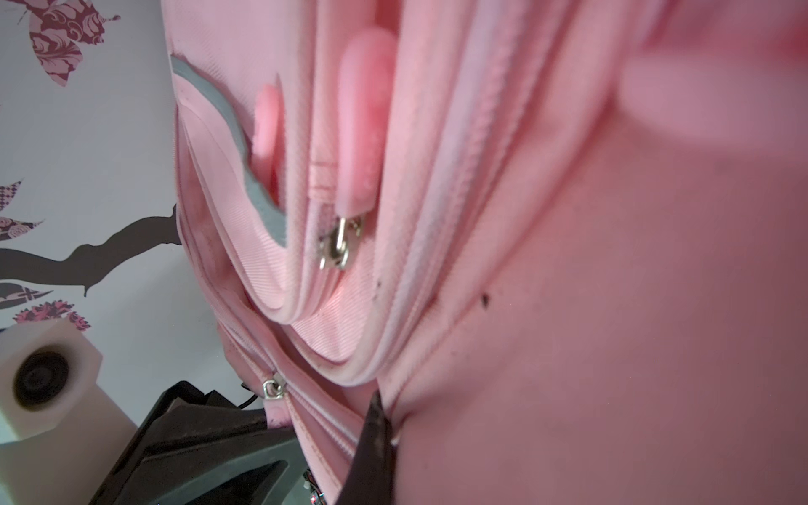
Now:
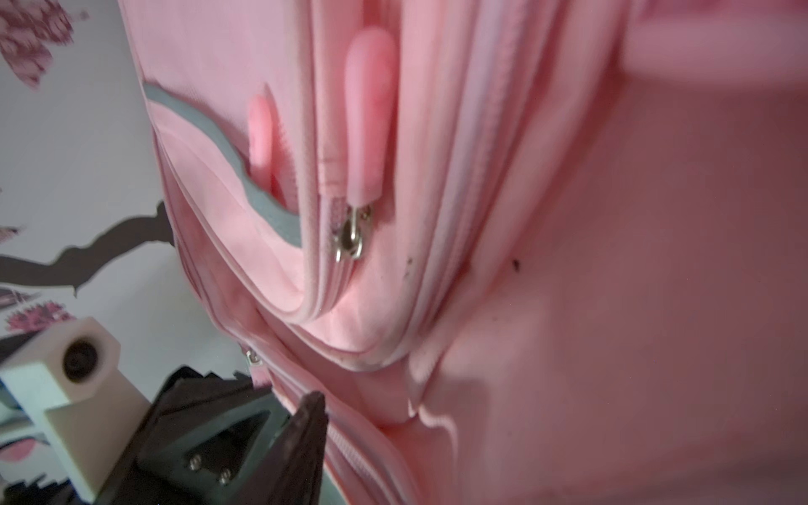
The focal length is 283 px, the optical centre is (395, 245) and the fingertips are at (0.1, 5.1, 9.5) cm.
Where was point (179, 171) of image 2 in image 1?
[194, 146]
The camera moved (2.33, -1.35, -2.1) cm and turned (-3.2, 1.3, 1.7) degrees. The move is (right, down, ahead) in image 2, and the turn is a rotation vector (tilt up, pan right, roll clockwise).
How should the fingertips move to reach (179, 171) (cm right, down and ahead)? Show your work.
In image 1: (194, 146)
Lens distortion: small
With the camera's turn undone = (194, 146) rotated by (3.2, -1.3, -1.7) degrees = (177, 132)
Disparity in y = 132 - 171 = -39 px
Pixels from centre = 132 - 245 = -113 px
Depth = (focal length * move down - pixels from centre * move ahead) / disparity = (283 * (-1.35) - (-113) * (-2.1)) / (-39) = (-382.05 - 237.3) / (-39) = -619.35 / (-39) = 15.9 cm
Right of the camera ≈ -12.2 cm
Down from the camera ≈ -3.9 cm
Offset = (right, down, depth) - fingertips = (-12.2, -3.9, 15.9) - (0.1, 5.1, 9.5) = (-12.3, -9.0, 6.4) cm
Between the fingers? no
